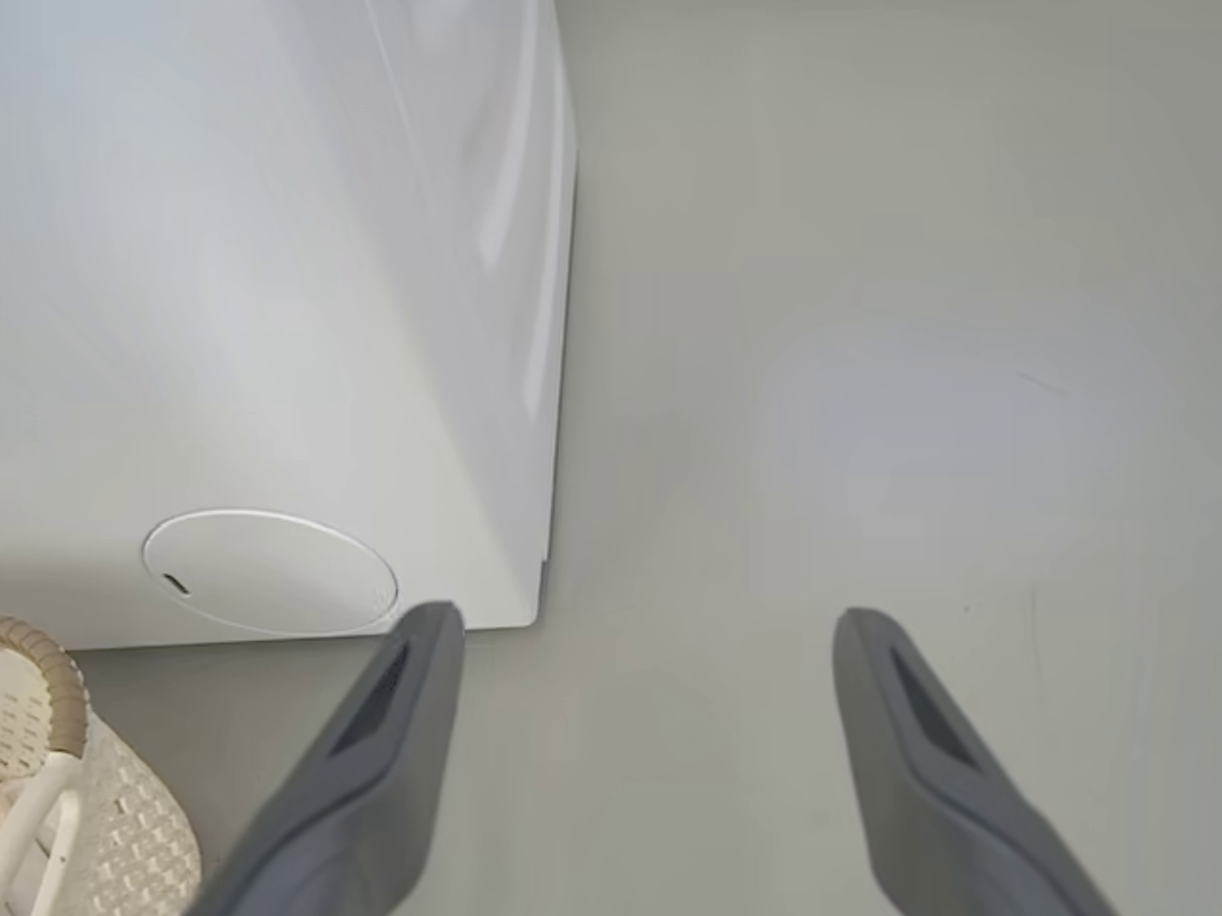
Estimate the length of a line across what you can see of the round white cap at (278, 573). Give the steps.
Real size ≈ 11.1 cm
Opposite edges: (148, 573), (392, 573)
Apparent size = 392 - 148 = 244 px
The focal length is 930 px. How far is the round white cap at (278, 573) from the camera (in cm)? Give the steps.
Distance = focal length · real size / apparent size = 930 · 11.1 / 244 = 42.3 cm
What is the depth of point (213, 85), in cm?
22.4
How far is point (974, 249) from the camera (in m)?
0.581
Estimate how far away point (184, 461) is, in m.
0.346
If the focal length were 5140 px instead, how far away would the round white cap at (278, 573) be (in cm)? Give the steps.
Distance = focal length · real size / apparent size = 5140 · 11.1 / 244 = 233.8 cm
